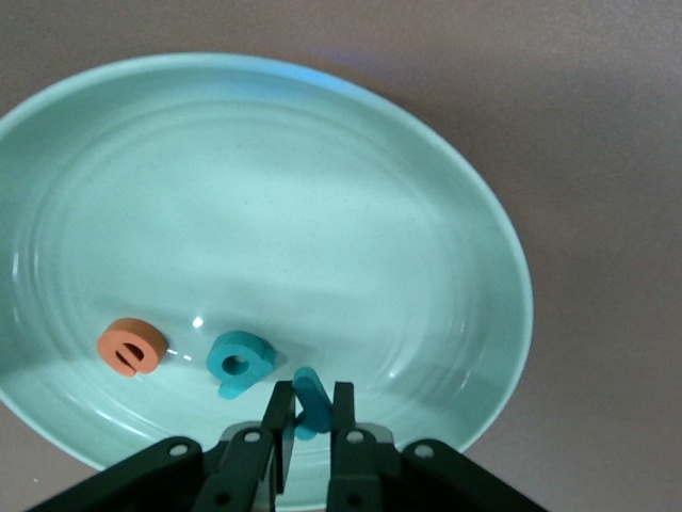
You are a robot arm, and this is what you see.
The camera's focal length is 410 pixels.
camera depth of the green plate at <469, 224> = 13.3 centimetres
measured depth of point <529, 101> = 12.7 centimetres
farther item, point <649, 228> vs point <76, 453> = point <76, 453>
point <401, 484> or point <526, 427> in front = point <401, 484>
